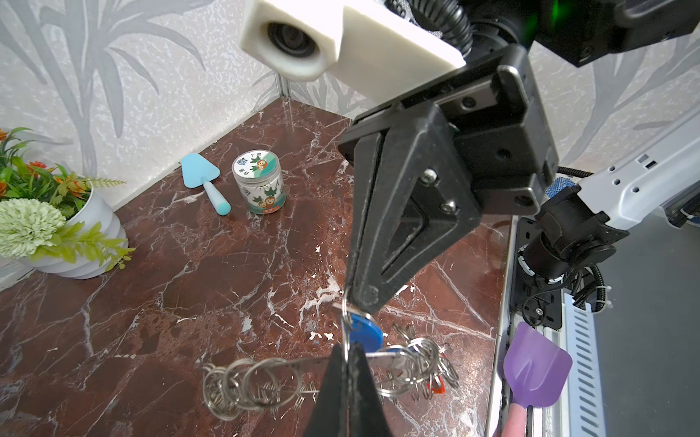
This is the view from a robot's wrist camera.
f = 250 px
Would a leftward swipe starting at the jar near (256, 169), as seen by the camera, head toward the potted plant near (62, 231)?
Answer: yes
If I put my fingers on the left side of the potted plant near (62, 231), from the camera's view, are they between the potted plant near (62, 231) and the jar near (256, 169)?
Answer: no
